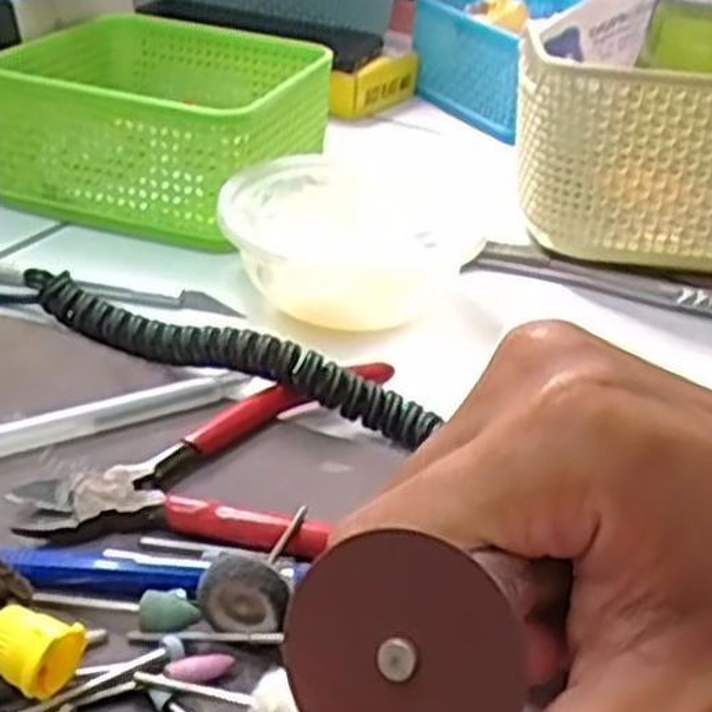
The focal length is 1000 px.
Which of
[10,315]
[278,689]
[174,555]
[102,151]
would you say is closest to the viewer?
[278,689]

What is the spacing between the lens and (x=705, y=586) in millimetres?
169

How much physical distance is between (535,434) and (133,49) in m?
0.431

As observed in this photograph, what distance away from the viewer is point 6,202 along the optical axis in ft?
1.495

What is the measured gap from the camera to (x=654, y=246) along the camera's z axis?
42.7 centimetres

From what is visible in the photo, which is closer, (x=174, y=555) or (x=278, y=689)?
(x=278, y=689)

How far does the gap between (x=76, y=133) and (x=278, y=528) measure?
0.231 meters

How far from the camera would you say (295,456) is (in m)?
0.319

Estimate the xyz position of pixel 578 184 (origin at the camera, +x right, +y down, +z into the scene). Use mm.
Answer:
(93, -71, 415)

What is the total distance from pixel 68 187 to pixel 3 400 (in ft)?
0.461

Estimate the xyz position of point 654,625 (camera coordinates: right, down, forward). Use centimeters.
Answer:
(5.0, 4.5, 16.9)

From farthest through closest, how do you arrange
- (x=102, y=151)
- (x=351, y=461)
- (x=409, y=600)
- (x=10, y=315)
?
(x=102, y=151)
(x=10, y=315)
(x=351, y=461)
(x=409, y=600)

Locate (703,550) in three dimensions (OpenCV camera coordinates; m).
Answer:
(0.058, 0.033, 0.169)

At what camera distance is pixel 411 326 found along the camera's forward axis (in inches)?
15.25

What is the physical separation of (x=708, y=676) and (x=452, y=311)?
0.241 meters

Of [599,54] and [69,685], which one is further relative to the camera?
[599,54]

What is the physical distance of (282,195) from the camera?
39.6cm

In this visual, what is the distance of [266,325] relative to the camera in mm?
393

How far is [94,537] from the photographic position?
0.275 meters

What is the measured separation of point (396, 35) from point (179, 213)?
39.7cm

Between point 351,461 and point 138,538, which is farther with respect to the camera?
point 351,461

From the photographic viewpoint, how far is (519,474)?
0.166 m
